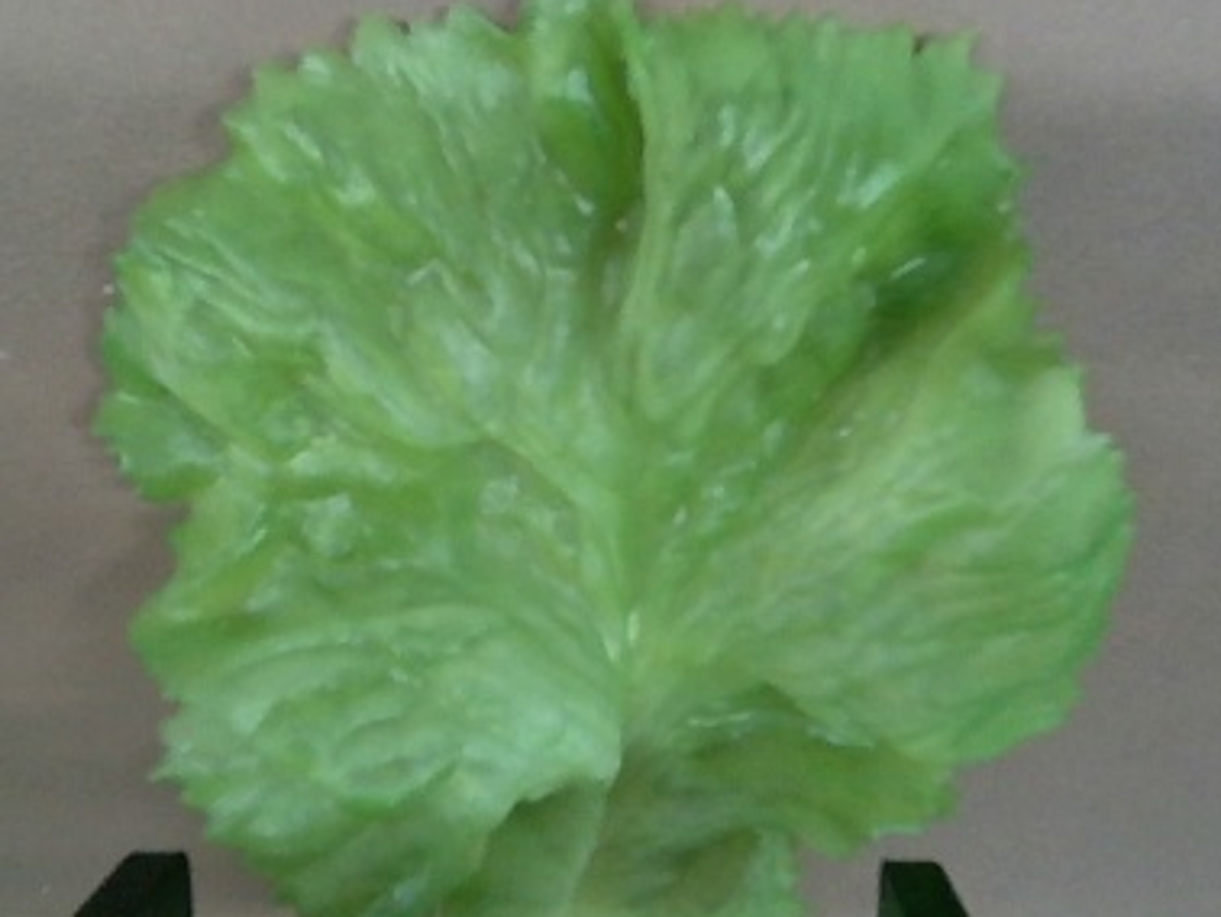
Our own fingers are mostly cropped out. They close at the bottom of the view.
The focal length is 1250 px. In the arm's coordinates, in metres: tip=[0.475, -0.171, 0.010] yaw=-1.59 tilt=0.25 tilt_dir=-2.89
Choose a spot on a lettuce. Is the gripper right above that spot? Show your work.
Lettuce: pixel (589, 372)
Going straight down, the gripper lands at: (545, 896)
Gap right in the image ~ 0.008 m
Gap up in the image ~ 0.070 m
Image right, in the arm's axes = (cos(yaw), sin(yaw)) = (cos(-1.59), sin(-1.59)) = (-0.019, -1.000)
Image up, in the arm's axes = (-sin(yaw), cos(yaw)) = (1.000, -0.019)
Move = gap right * image right + gap up * image up = 0.008 * (-0.019, -1.000) + 0.070 * (1.000, -0.019) = (0.070, -0.009) m
Goal = tip + move = (0.475, -0.171) + (0.070, -0.009) = (0.545, -0.180) m
Length of the move = sqrt(0.070**2 + (-0.009)**2) = 0.071 m
Lined up (within 0.02 m)? 0.071 >= 0.02, so no
